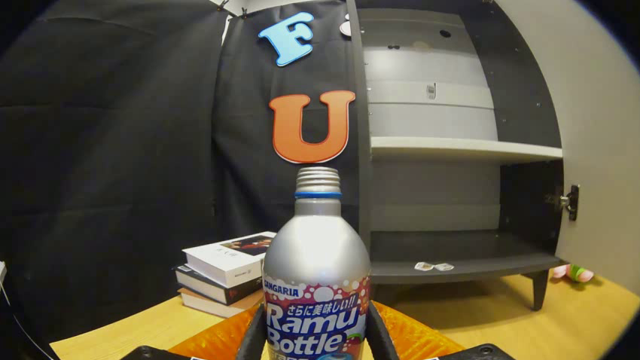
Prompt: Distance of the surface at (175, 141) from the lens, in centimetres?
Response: roughly 73.0 centimetres

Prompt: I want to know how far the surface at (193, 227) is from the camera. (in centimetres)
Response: roughly 76.2 centimetres

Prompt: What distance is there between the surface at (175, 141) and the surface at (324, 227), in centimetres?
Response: roughly 82.3 centimetres

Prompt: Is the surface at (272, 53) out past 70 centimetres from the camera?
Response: yep

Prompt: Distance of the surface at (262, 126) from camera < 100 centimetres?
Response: yep

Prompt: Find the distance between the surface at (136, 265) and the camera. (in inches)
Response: roughly 22.4 inches

